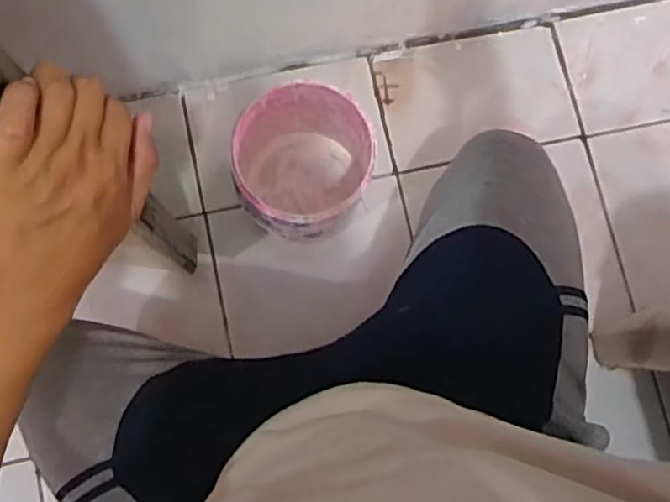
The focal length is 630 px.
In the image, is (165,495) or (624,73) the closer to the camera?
(165,495)

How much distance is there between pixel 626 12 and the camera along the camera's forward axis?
3.480 feet

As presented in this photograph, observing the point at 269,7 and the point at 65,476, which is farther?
the point at 269,7

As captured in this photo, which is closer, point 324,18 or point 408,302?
point 408,302

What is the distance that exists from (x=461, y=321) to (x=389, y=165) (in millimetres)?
400

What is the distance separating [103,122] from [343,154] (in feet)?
2.069

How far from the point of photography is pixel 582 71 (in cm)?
102.6

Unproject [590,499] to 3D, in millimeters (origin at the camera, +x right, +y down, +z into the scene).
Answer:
(114, 112, 287)

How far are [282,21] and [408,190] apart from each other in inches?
12.35

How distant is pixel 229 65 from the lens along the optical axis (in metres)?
0.948

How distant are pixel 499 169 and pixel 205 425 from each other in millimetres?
416

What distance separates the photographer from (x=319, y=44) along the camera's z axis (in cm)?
96.3

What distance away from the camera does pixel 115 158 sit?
0.369 metres

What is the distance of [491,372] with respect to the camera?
2.033 feet

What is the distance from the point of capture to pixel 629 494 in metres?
0.277

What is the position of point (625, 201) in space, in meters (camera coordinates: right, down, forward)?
(0.466, -0.081, 1.033)

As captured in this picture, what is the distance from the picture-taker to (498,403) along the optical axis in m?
0.606

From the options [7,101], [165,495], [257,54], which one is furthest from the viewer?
[257,54]

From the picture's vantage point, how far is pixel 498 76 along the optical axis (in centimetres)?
100.5

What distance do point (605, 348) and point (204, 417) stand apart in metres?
0.611

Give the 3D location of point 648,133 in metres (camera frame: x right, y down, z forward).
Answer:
(0.494, -0.186, 1.014)

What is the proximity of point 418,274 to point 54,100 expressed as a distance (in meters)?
0.421

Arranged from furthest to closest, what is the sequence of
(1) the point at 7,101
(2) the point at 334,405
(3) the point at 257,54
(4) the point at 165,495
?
(3) the point at 257,54 > (4) the point at 165,495 > (2) the point at 334,405 > (1) the point at 7,101
